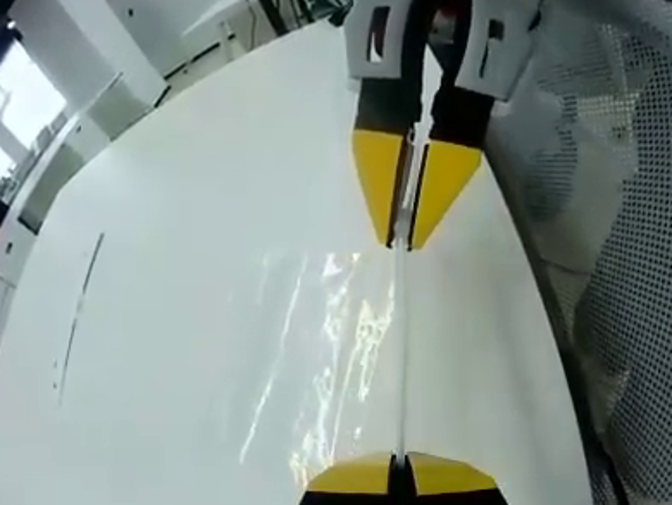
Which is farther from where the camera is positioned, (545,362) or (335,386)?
(335,386)

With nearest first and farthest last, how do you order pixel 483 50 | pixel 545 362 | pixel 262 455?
pixel 483 50 → pixel 545 362 → pixel 262 455

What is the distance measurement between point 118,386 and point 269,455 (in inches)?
8.96

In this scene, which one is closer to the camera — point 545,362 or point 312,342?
point 545,362

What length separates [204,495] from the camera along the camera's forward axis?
0.746 feet

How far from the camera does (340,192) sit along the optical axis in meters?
0.333

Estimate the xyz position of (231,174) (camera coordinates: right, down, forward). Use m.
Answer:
(-0.131, -0.097, 0.438)

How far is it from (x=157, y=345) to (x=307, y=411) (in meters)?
0.195

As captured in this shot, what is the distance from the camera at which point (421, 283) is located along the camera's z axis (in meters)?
0.248

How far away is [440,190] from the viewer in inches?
5.57

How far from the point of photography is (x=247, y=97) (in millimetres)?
570

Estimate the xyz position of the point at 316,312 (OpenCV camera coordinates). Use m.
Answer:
(-0.015, 0.045, 0.273)

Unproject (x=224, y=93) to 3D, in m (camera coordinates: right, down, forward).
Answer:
(-0.222, -0.305, 0.637)

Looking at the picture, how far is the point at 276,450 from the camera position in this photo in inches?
8.86

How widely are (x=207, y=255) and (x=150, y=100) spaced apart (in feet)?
12.748

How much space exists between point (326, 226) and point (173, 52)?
4592mm

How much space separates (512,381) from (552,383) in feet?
0.080

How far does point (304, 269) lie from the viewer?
11.84 inches

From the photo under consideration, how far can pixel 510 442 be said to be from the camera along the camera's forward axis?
167mm

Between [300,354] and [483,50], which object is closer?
[483,50]

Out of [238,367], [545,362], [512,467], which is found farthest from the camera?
[238,367]

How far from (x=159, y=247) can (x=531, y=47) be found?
44.3cm

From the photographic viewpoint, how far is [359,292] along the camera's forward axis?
265 mm
